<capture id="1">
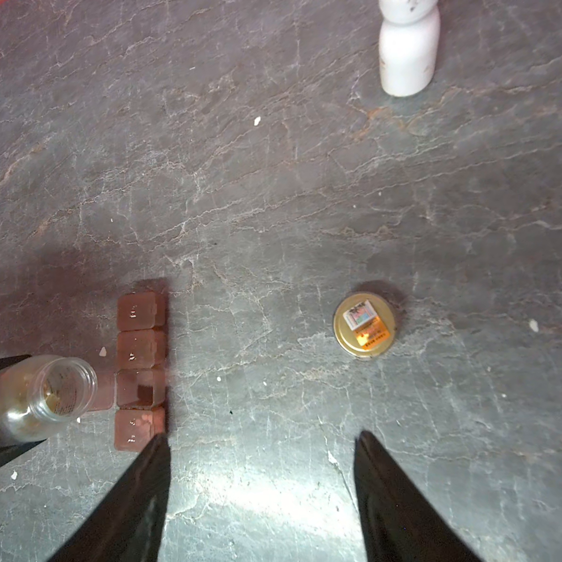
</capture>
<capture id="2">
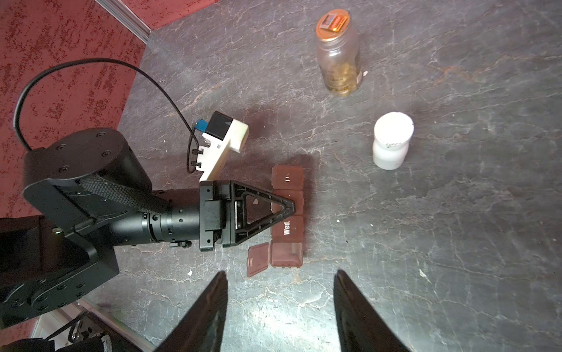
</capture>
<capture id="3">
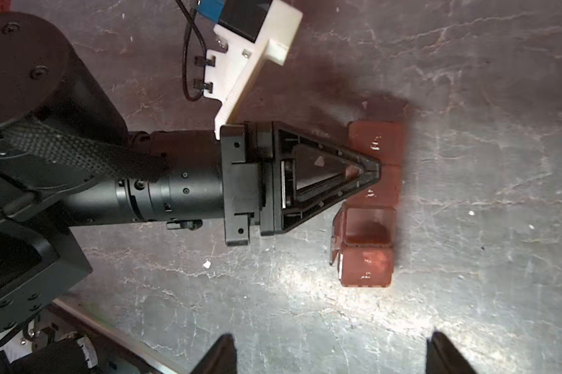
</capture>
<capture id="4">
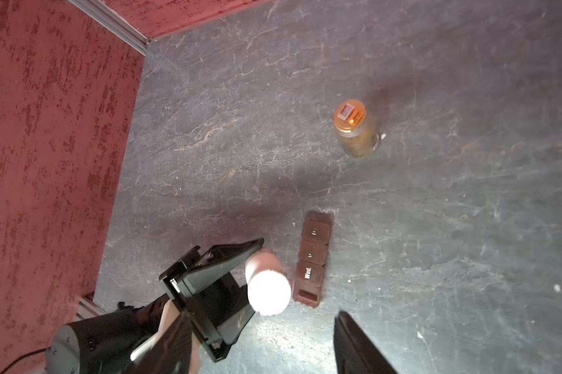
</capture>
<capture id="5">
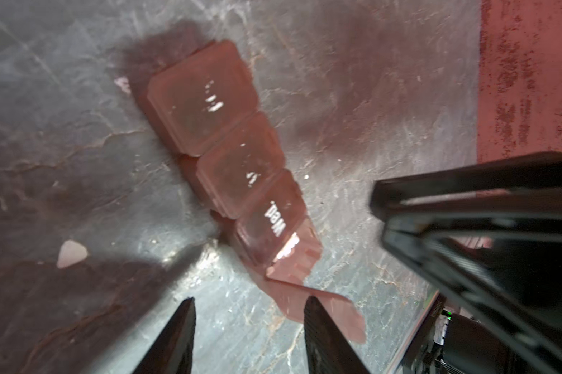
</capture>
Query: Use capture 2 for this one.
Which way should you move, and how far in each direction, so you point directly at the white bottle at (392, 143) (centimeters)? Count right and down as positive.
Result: [10.7, -2.8]
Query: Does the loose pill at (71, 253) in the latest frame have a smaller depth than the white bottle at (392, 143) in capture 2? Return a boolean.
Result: True
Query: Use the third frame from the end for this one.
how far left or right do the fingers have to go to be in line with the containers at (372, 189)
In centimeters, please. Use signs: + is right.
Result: 3.5
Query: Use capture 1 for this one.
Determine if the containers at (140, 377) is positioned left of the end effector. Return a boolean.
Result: True
